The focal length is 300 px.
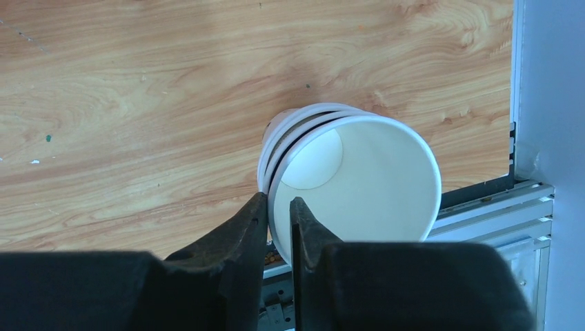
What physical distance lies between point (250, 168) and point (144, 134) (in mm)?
102

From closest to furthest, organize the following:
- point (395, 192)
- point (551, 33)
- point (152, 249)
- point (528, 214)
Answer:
point (395, 192)
point (152, 249)
point (551, 33)
point (528, 214)

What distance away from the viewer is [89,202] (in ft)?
0.906

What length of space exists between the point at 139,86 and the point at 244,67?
9.4 cm

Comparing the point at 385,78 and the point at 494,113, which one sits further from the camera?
the point at 494,113

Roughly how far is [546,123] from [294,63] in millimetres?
326

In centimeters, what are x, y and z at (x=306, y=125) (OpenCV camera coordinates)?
(0.8, -1.9, 14.4)

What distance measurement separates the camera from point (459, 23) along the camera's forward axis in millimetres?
295

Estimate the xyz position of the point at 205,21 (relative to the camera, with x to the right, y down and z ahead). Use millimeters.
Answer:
(-72, -123, 253)

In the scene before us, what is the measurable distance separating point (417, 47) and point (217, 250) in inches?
11.59

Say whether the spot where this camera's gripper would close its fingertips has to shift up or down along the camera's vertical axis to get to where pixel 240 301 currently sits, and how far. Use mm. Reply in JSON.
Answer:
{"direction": "down", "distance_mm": 18}

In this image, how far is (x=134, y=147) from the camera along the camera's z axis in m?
0.270

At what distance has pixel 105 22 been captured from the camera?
24.0cm

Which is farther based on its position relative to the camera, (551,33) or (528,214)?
(528,214)

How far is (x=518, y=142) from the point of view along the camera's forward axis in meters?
0.393

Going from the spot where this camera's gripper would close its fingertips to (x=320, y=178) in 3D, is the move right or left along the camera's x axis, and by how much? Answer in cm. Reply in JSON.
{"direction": "right", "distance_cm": 3.1}

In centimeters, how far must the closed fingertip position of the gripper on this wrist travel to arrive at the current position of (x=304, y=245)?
6.8

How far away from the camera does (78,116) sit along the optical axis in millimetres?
255

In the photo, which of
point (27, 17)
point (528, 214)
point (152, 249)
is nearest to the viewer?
point (27, 17)

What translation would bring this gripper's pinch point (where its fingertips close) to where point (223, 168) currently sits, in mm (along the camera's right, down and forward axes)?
(-58, -13, 141)

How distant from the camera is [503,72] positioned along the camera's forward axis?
317 millimetres

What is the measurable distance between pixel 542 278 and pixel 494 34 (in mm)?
348

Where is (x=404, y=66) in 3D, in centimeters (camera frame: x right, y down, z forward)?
(11.6, -9.8, 29.6)

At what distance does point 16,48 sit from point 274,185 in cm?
25.4

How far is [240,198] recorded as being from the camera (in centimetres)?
30.2

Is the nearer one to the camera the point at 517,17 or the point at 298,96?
the point at 298,96

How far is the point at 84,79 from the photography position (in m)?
0.249
